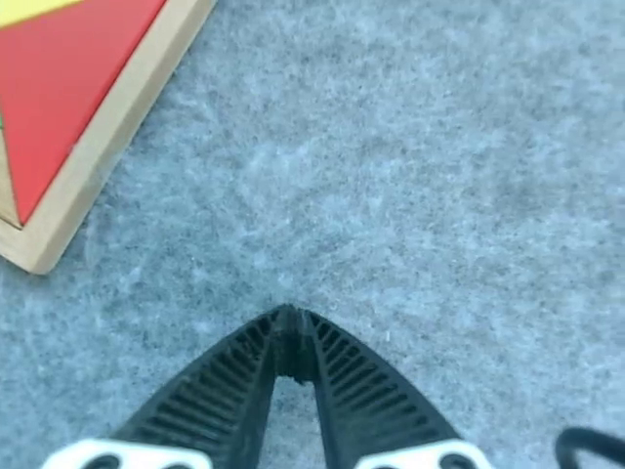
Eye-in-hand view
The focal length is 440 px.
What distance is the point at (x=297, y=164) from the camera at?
approximately 14.3 cm
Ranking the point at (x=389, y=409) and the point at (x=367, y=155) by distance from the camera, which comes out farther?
the point at (x=367, y=155)
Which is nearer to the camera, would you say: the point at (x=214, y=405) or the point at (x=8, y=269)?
the point at (x=214, y=405)
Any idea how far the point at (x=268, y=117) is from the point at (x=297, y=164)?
approximately 1.9 cm
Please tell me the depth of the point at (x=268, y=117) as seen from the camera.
approximately 14.7 cm
